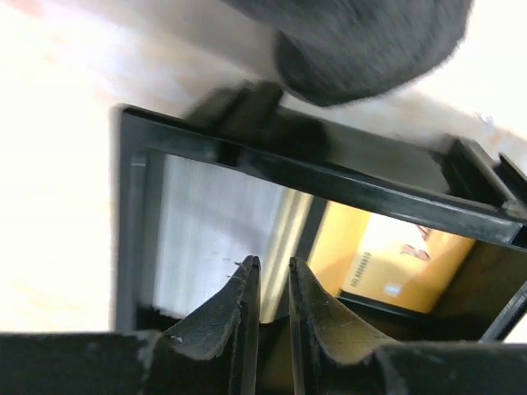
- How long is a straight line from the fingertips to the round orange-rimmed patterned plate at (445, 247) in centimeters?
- The camera can't see the round orange-rimmed patterned plate from here.
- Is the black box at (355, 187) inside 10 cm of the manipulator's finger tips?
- yes
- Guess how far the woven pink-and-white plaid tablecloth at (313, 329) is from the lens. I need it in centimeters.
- I can't answer that: there isn't a woven pink-and-white plaid tablecloth in the photo.
